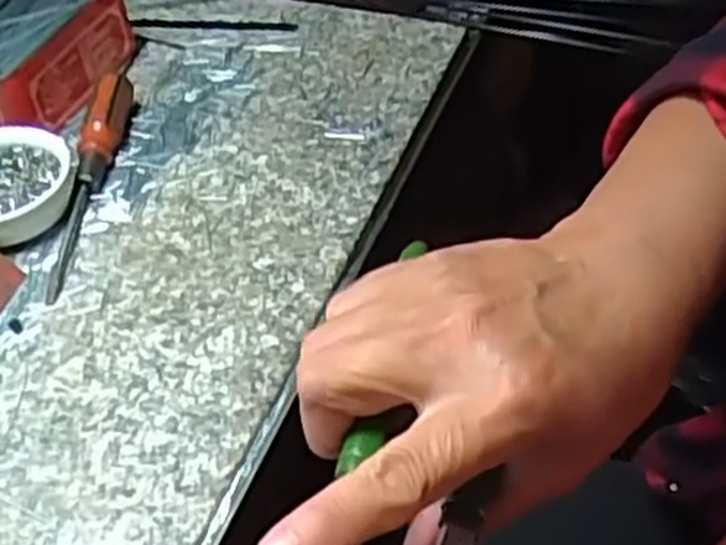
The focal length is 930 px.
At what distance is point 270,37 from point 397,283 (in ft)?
1.16

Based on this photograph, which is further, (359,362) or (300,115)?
(300,115)

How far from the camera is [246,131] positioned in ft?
1.76

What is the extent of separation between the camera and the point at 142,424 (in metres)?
0.39

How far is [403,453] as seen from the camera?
25.0 centimetres

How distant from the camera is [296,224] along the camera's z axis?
476 millimetres

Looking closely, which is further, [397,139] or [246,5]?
[246,5]

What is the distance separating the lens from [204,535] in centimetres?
35.6

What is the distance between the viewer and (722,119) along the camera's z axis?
33.0 cm

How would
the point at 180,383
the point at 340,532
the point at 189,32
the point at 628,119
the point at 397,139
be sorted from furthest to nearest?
the point at 189,32 → the point at 397,139 → the point at 180,383 → the point at 628,119 → the point at 340,532

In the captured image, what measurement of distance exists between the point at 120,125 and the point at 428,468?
33.8 centimetres

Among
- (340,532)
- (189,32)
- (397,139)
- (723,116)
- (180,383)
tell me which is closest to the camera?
(340,532)

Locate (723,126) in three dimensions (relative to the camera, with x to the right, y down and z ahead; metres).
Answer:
(0.128, -0.052, 0.328)

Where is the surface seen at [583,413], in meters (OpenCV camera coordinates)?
(0.064, 0.041, 0.268)

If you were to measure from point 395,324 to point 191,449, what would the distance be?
14.7 centimetres

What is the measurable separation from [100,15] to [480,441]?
1.356ft

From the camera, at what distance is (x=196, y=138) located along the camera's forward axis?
53.2 cm

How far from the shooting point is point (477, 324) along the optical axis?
26.6cm

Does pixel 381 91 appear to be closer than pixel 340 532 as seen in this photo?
No

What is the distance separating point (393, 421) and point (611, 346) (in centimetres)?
6.7

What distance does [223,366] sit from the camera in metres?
0.41

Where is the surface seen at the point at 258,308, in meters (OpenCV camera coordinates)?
(-0.048, 0.017, 0.436)

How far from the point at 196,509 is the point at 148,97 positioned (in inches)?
11.22
